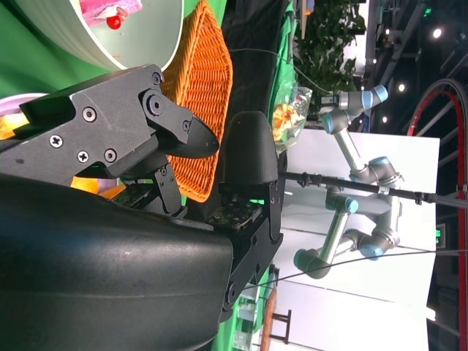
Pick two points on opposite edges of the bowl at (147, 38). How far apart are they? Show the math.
Real span ≈ 12.3 cm
Opposite edges: (46, 35), (180, 35)
Span in pixels = 180 - 46 = 134 px
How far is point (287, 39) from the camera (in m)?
1.138
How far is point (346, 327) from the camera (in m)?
1.664
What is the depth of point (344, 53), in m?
4.112
